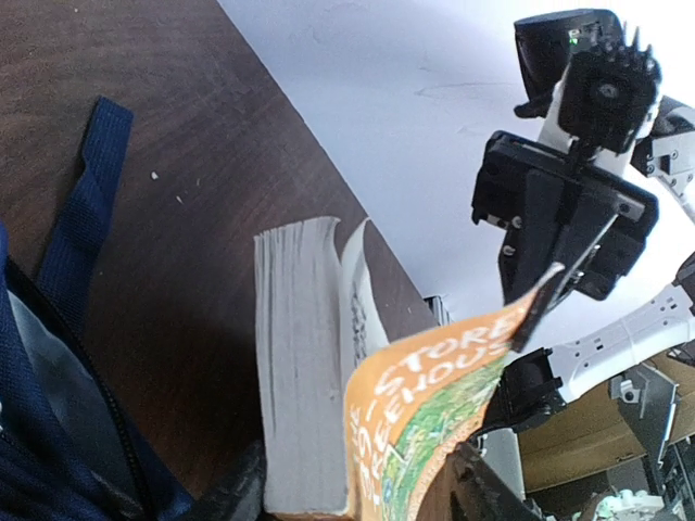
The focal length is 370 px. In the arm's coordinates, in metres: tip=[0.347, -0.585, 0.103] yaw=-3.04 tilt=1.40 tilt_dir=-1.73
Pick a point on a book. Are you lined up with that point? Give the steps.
Book: pixel (365, 413)
Spot straight below the gripper: (186, 480)
Offset right in the picture ~ 0.002 m
Offset up in the picture ~ 0.016 m
Picture right, in the arm's axes = (cos(yaw), sin(yaw)) = (cos(-3.04), sin(-3.04)) = (-0.995, -0.101)
Picture up, in the arm's axes = (-sin(yaw), cos(yaw)) = (0.101, -0.995)
Move = offset right * picture right + offset up * picture up = 0.002 * (-0.995, -0.101) + 0.016 * (0.101, -0.995) = (0.000, -0.016) m
Goal = tip + move = (0.347, -0.585) + (0.000, -0.016) = (0.347, -0.601) m
Length of the move = sqrt(0.000**2 + (-0.016)**2) = 0.016 m
Lined up (within 0.02 m)? 0.016 < 0.02, so yes
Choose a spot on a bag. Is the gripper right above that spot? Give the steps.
Bag: pixel (57, 429)
Spot straight below the gripper: (186, 480)
Offset right in the picture ~ -0.067 m
Offset up in the picture ~ -0.012 m (as if seen from straight overhead; perspective puts the point's pixel above the landing spot)
Picture right, in the arm's axes = (cos(yaw), sin(yaw)) = (cos(-3.04), sin(-3.04)) = (-0.995, -0.101)
Picture up, in the arm's axes = (-sin(yaw), cos(yaw)) = (0.101, -0.995)
Move = offset right * picture right + offset up * picture up = -0.067 * (-0.995, -0.101) + (-0.012) * (0.101, -0.995) = (0.065, 0.019) m
Goal = tip + move = (0.347, -0.585) + (0.065, 0.019) = (0.412, -0.566) m
Length of the move = sqrt(0.065**2 + 0.019**2) = 0.068 m
Lined up (within 0.02 m)? 0.068 >= 0.02, so no
